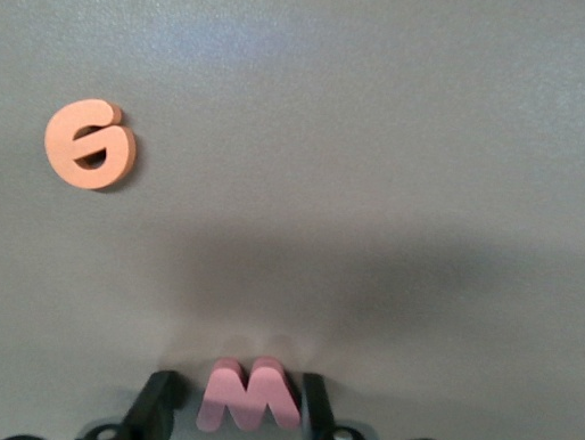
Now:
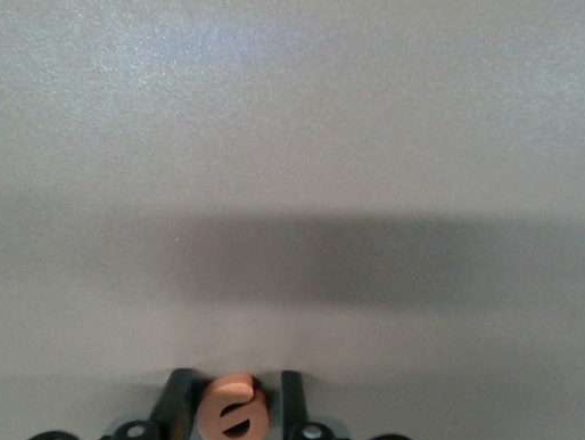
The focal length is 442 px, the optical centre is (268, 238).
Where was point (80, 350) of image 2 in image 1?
out of view
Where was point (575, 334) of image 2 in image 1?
[495, 114]
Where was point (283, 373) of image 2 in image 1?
on the gripper
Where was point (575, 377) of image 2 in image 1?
[488, 169]
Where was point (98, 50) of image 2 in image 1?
out of view
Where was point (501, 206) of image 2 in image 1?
out of view
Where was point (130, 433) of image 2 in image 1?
on the gripper
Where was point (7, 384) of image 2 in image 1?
out of view
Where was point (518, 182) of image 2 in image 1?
out of view
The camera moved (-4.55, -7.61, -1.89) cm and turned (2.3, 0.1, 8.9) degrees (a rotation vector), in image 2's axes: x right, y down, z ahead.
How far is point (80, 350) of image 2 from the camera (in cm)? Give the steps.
Match in image 1: out of view, so can't triangulate
Depth by eye: about 15.4 cm
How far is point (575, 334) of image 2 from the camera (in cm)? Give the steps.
Match in image 1: (495, 114)
Lens distortion: small
Corrected for the turn = (495, 114) rotated by (-2.3, -0.1, -8.9) degrees = (471, 100)
Parallax in y = 100 - 334 = -234 px
Pixels from centre = 100 - 238 = -138 px
Depth = (focal length * move down - pixels from centre * move ahead) / parallax = (442 * (-7.61) - (-138) * (-1.89)) / (-234) = (-3363.62 - 260.82) / (-234) = -3624.44 / (-234) = 15.5 cm
